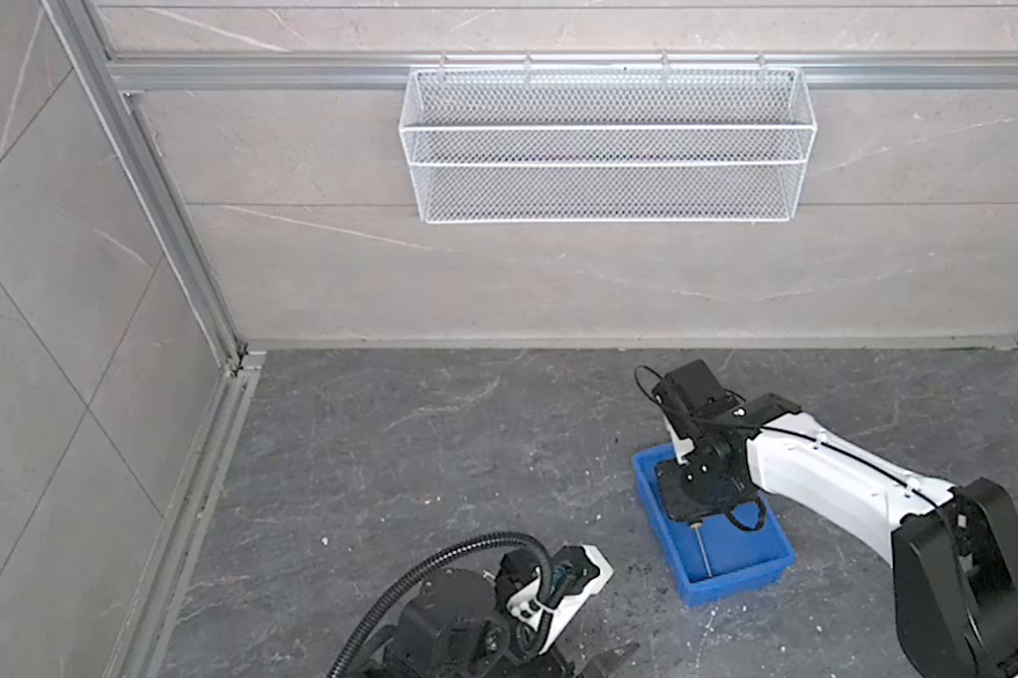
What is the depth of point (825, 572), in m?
1.000
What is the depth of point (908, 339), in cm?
127.7
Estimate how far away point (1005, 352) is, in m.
1.261
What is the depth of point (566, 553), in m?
0.668
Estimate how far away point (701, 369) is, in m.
0.837
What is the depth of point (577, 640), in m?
0.944
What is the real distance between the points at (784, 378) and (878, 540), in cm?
59.8
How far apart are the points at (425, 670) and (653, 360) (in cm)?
70.2
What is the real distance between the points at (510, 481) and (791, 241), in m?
0.495
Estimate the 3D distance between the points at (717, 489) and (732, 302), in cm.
44.4
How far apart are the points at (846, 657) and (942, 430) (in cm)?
37.8
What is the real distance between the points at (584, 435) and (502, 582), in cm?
42.9
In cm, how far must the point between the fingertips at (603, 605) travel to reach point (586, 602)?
10.7
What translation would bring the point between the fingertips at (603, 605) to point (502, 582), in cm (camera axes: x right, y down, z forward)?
-8.8, -3.4, -6.1
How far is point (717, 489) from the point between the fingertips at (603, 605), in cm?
16.6
